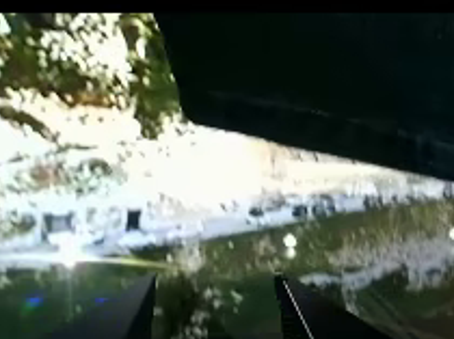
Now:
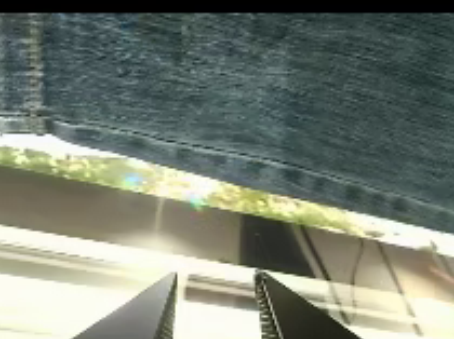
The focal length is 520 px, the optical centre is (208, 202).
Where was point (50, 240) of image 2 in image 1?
out of view
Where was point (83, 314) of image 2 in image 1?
out of view
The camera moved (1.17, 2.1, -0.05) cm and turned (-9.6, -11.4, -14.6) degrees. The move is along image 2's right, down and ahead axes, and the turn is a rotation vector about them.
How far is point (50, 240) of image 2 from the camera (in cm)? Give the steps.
Same point in image 1: out of view, so can't triangulate
Depth by eye ≈ 28.2 cm
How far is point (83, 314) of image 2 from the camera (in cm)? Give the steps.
Same point in image 1: out of view, so can't triangulate
Depth by eye ≈ 31.9 cm
